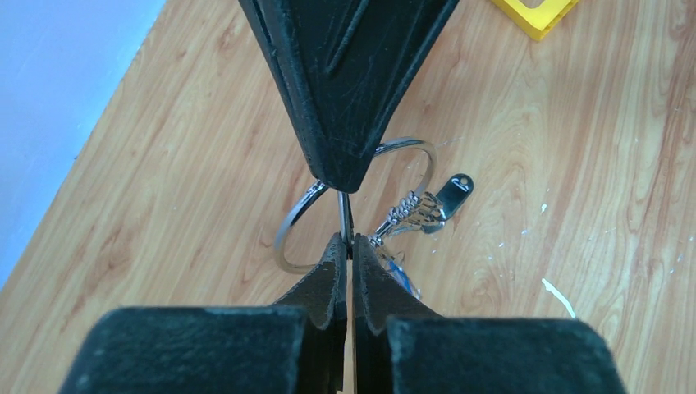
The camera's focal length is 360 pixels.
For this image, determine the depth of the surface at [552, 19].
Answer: Approx. 32.4 cm.
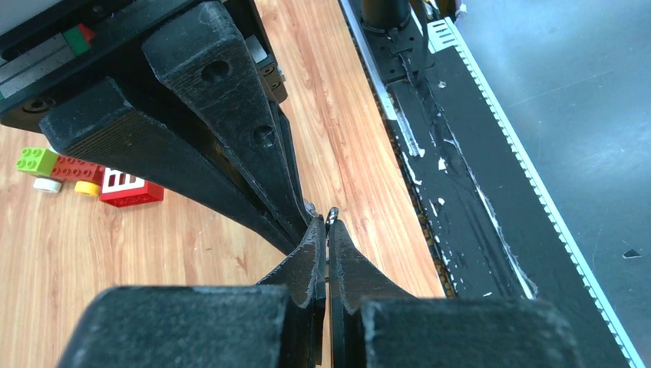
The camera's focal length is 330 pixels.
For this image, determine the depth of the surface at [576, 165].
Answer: Approx. 35.5 cm.
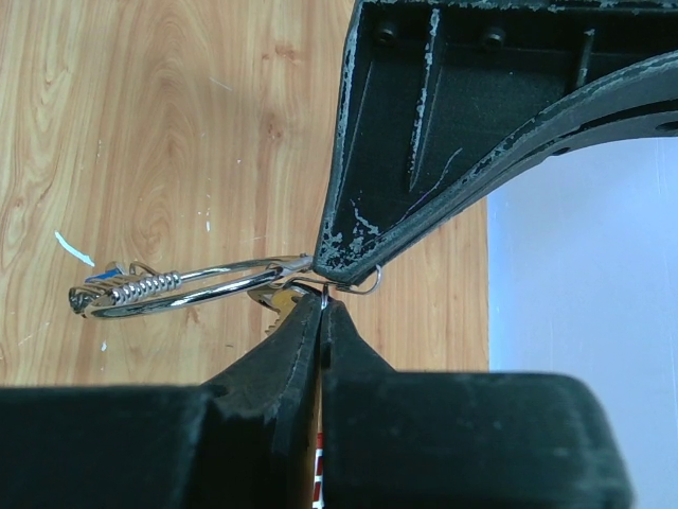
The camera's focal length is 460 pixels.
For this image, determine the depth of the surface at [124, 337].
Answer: Approx. 33.7 cm.
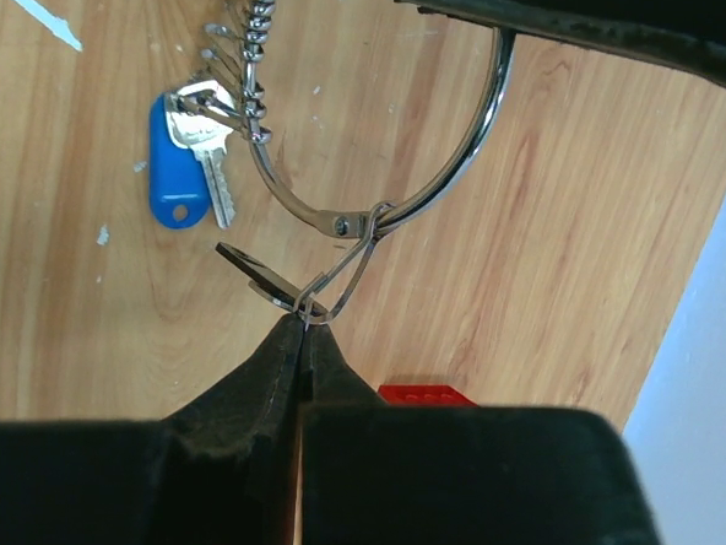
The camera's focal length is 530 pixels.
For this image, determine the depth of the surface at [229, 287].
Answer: Approx. 21.0 cm.
